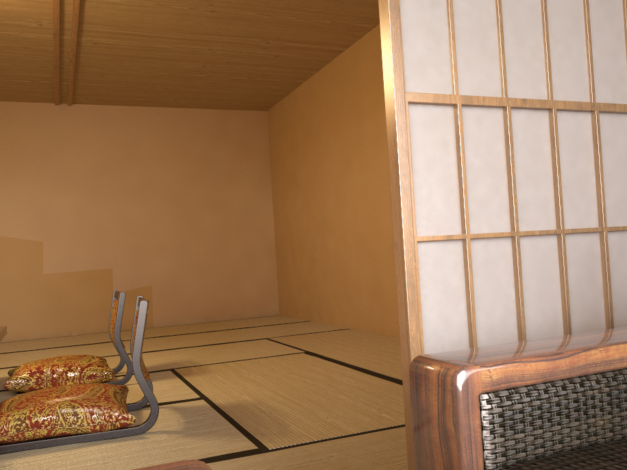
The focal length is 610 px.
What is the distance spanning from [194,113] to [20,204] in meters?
2.15

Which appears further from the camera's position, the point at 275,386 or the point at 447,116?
the point at 275,386

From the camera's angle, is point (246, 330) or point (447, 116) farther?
point (246, 330)

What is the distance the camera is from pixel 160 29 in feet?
15.4

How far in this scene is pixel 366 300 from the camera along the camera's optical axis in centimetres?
526

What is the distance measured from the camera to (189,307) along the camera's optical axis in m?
6.96

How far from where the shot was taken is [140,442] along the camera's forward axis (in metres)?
2.34

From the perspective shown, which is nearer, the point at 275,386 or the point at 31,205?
the point at 275,386

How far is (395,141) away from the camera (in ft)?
4.10

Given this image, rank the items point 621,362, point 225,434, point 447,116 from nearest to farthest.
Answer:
1. point 621,362
2. point 225,434
3. point 447,116

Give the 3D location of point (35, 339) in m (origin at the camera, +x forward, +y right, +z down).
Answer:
(6.30, -2.90, 1.09)

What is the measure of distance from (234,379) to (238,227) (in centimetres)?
387

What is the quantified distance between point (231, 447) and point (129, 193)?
5034 mm

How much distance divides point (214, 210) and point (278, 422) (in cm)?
484

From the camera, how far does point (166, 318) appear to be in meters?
6.85

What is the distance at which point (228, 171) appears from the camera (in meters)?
7.23

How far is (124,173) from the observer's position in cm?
677

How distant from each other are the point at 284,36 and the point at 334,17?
52 cm

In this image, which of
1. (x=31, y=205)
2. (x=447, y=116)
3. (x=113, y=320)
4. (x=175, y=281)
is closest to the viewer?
(x=447, y=116)

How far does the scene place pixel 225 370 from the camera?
12.5 feet

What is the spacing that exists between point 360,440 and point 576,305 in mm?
1402

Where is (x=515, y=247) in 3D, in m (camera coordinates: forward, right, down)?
(1.36, 0.45, 0.03)

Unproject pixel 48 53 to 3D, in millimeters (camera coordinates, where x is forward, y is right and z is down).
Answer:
(5040, -2195, -1505)
